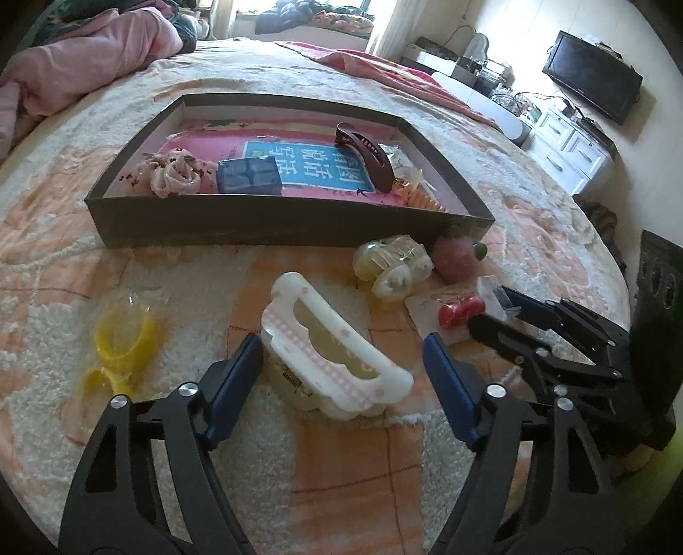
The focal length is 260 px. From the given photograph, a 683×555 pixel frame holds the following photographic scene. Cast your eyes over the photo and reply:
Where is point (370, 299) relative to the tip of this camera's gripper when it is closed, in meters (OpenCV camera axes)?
(0.018, -0.018, 0.025)

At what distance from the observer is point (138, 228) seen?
0.123m

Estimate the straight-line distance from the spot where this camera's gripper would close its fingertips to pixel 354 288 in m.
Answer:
0.037

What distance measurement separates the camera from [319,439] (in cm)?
9.9

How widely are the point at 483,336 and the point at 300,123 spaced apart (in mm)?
305

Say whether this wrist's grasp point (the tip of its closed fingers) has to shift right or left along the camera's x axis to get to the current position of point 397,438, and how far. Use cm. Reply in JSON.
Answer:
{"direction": "right", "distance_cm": 2.7}

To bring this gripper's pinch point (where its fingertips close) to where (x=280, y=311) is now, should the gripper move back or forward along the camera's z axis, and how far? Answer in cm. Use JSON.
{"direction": "back", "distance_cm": 2.1}

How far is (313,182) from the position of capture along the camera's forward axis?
21.4cm

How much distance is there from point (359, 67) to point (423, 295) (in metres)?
0.752

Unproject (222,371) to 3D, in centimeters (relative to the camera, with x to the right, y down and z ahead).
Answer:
(-4.2, 3.5, 8.3)

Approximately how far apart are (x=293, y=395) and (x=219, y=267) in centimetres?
8.3

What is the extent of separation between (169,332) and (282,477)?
0.278ft

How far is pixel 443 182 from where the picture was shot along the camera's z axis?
0.829 ft

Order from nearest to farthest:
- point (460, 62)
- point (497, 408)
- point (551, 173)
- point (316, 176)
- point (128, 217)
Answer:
1. point (497, 408)
2. point (128, 217)
3. point (316, 176)
4. point (551, 173)
5. point (460, 62)

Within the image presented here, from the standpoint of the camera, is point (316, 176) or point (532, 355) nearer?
point (532, 355)

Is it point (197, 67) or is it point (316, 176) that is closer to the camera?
point (316, 176)

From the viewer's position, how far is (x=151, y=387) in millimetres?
86

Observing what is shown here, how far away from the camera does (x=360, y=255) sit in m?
0.148

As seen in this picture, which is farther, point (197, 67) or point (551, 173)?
point (551, 173)

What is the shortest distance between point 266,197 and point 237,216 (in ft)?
0.069

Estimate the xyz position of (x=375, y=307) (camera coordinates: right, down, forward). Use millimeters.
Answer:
(20, 21, 152)

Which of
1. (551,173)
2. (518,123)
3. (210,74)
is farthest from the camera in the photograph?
(518,123)

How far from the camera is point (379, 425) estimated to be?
0.356 ft

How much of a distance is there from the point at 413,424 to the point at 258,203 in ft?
0.460

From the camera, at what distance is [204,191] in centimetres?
14.6

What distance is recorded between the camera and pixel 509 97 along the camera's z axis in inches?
57.22

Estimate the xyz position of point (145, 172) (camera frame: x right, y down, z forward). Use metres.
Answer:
(-0.123, -0.063, 0.123)
